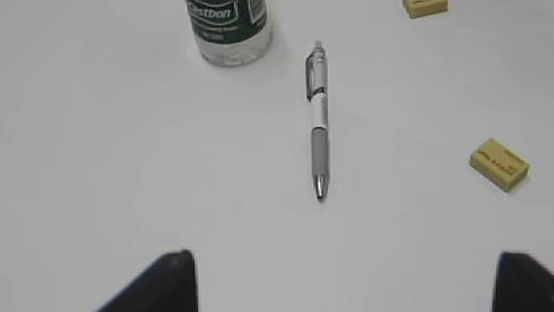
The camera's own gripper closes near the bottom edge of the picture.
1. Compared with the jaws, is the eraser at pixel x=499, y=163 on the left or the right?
right
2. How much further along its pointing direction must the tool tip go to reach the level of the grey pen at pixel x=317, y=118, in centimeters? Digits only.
32.8
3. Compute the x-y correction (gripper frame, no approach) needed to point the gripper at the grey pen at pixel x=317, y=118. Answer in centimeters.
1.2 left and 8.8 down
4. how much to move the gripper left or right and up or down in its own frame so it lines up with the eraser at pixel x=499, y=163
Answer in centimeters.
10.6 right and 10.3 down
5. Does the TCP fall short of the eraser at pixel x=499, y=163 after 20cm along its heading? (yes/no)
yes
